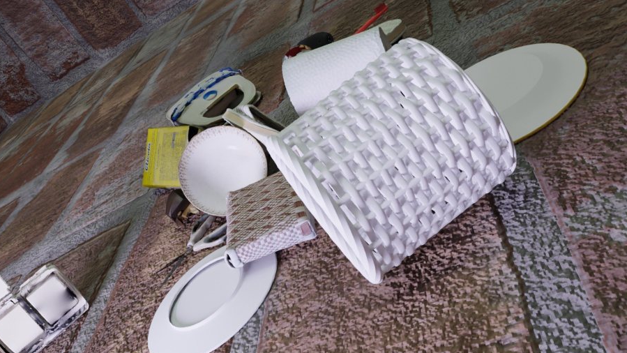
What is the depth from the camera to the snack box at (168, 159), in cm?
124.2
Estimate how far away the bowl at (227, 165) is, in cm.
103.5
